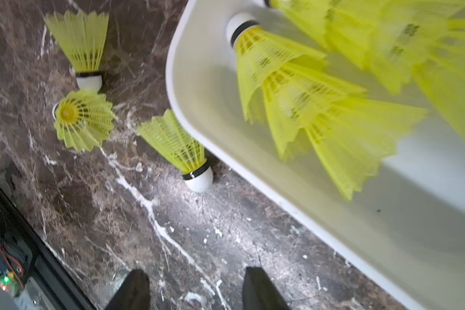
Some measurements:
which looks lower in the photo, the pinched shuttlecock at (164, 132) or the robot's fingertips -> The robot's fingertips
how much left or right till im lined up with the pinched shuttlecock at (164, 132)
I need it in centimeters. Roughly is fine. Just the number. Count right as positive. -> -3
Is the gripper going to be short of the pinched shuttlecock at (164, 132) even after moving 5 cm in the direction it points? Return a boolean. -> True
